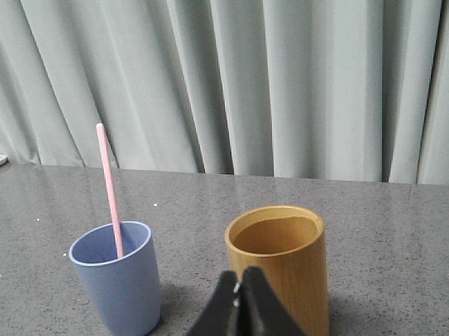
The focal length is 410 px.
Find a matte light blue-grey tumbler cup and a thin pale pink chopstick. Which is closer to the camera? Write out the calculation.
Matte light blue-grey tumbler cup: pixel (122, 286), depth ≈ 37.8 cm
Thin pale pink chopstick: pixel (100, 131), depth ≈ 42.1 cm
Comparison: 37.8 < 42.1
Answer: matte light blue-grey tumbler cup
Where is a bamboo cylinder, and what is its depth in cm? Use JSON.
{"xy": [277, 238], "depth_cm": 37.5}
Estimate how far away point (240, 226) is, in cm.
35.6
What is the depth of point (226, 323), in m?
0.083
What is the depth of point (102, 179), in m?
0.847
